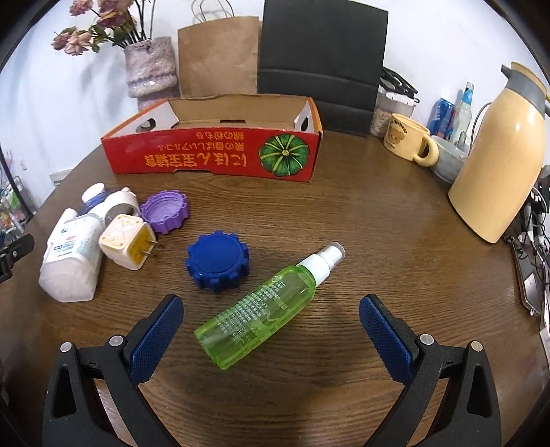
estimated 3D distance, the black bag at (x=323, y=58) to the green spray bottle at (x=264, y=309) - 44.4 centimeters.
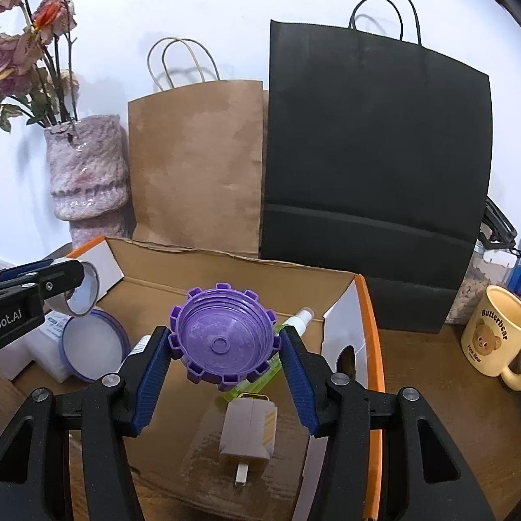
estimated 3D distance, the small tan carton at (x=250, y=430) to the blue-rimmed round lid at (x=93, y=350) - 14.7 centimeters.
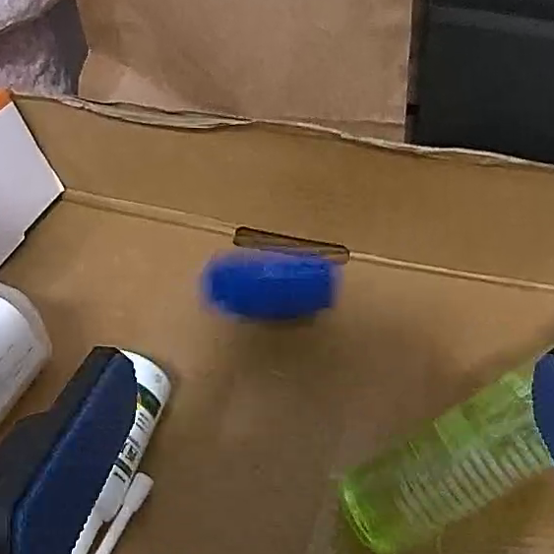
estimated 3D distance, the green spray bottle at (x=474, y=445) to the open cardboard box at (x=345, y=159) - 13.3 centimeters.
